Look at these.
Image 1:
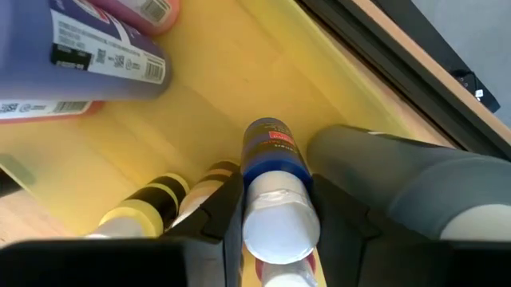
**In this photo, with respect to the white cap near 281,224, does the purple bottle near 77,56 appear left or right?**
left

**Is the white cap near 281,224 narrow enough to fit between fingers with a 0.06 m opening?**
yes

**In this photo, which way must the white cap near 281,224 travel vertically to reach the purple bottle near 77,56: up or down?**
up

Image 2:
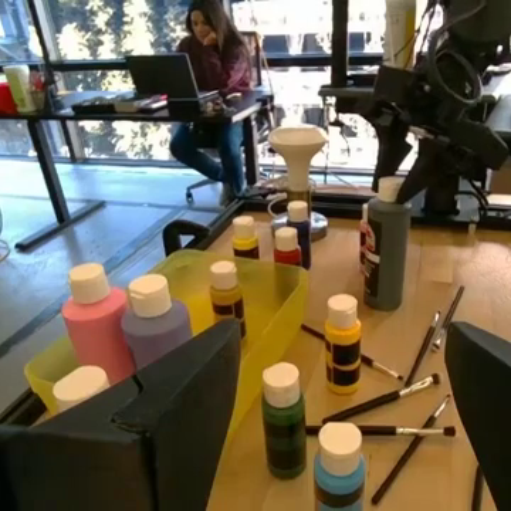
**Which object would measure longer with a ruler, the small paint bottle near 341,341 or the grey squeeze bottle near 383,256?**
the grey squeeze bottle

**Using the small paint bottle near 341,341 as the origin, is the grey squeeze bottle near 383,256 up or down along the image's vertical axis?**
up

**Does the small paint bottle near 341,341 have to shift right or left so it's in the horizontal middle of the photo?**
left

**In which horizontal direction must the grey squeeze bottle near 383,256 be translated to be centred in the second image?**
left

